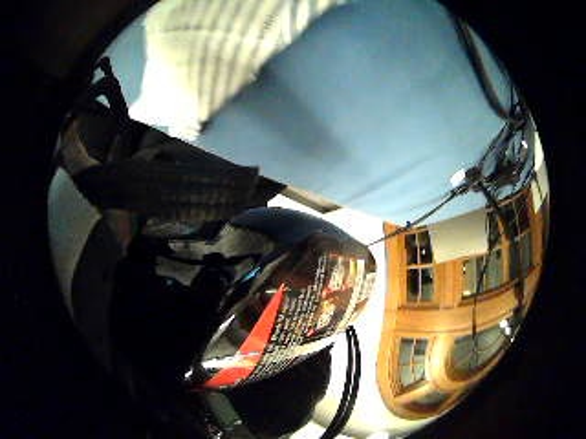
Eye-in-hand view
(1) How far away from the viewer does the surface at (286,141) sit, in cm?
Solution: 14 cm
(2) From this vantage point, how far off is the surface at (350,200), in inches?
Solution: 10 in
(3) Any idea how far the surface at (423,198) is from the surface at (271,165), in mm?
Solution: 278 mm
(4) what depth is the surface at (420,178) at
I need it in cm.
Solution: 16 cm
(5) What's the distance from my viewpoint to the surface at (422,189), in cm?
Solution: 18 cm
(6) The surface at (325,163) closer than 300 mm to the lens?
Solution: yes
